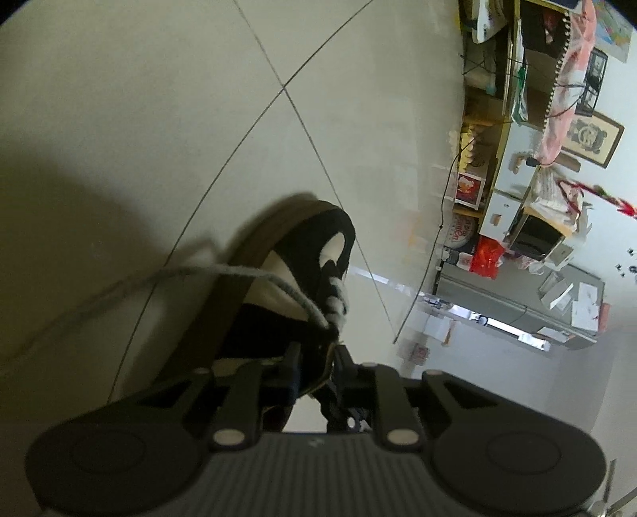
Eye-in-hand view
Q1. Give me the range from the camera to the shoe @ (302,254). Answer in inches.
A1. approx. 7.7 in

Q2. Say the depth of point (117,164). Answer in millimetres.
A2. approx. 102 mm

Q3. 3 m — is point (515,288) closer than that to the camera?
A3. yep

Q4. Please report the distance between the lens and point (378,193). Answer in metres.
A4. approx. 0.401 m

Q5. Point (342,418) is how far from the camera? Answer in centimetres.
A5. approx. 17.5 cm

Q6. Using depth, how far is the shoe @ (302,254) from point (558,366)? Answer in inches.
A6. approx. 157.3 in

